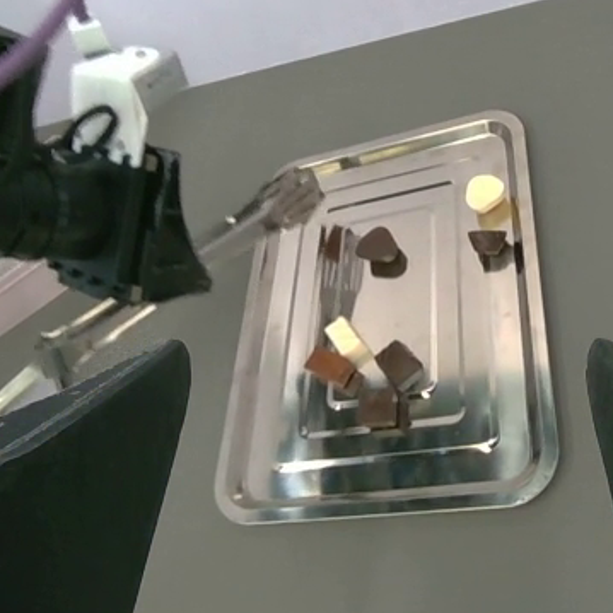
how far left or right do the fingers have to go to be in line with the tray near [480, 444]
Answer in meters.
That's 0.057 meters right.
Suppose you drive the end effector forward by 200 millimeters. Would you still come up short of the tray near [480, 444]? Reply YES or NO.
NO
